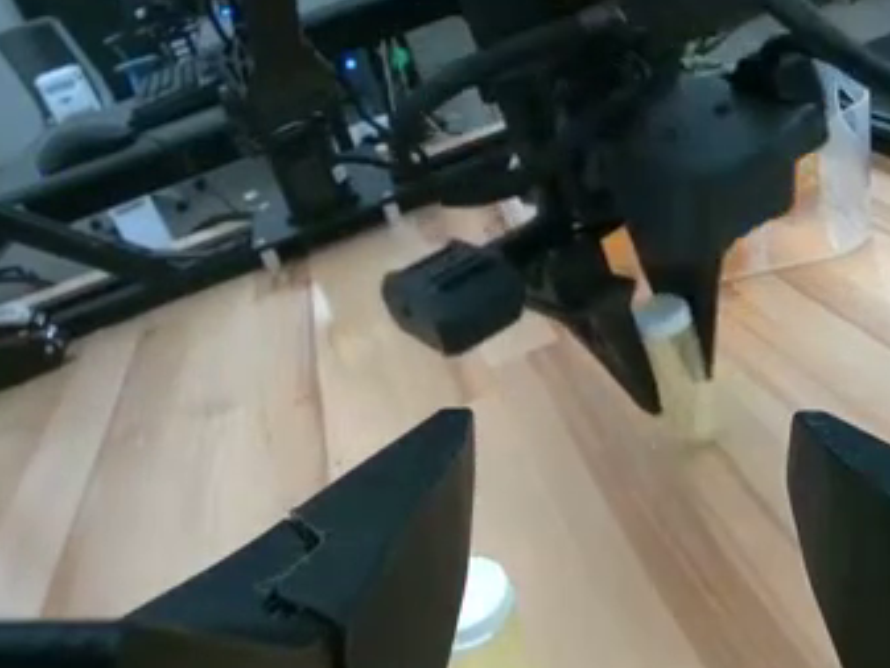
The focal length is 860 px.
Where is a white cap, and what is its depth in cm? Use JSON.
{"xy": [489, 592], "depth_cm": 23.5}
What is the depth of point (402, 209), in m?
0.741
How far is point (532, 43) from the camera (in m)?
0.263
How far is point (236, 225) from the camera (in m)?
0.781
